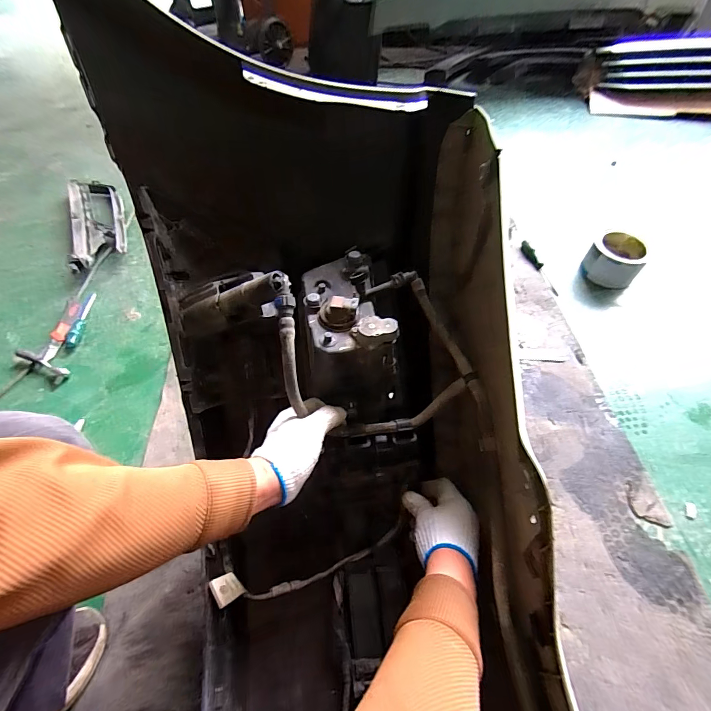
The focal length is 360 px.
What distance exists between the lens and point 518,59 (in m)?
1.70

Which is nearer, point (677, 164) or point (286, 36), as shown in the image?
point (677, 164)

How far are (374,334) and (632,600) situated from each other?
57.8 cm

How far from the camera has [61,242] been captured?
1.10 meters

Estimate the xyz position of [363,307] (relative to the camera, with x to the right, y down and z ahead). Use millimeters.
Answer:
(11, -66, 490)

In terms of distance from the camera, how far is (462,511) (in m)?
0.46

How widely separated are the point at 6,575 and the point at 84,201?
1.30m

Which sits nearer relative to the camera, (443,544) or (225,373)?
(443,544)

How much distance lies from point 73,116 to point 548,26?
2.07m

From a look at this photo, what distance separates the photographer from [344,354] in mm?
437

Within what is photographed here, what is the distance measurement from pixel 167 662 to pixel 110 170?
1658mm

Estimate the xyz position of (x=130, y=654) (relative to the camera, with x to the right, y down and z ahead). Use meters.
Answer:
(-0.325, 0.431, 0.515)

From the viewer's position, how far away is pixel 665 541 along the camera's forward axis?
59.6 centimetres

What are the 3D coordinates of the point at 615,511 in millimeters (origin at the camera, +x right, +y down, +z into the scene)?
(451, 270, 621)

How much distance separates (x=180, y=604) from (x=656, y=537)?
77.7 cm

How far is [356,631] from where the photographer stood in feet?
1.62

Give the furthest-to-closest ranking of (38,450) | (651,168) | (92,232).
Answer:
(651,168)
(92,232)
(38,450)

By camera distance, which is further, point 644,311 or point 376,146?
point 644,311

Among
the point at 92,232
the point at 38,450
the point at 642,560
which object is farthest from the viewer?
the point at 92,232

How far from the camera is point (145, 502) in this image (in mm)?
298

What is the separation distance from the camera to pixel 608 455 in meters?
0.67

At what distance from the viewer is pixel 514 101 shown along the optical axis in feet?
5.17

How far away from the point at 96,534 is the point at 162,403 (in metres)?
0.55
